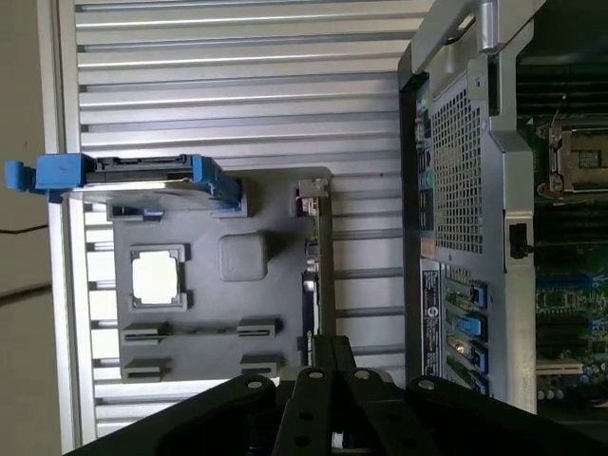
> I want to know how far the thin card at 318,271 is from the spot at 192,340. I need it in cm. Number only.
16.3
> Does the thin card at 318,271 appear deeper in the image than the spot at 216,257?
No
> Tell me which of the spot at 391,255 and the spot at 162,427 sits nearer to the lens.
spot at 162,427
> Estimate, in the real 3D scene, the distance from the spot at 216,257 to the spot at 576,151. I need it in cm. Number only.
36.1
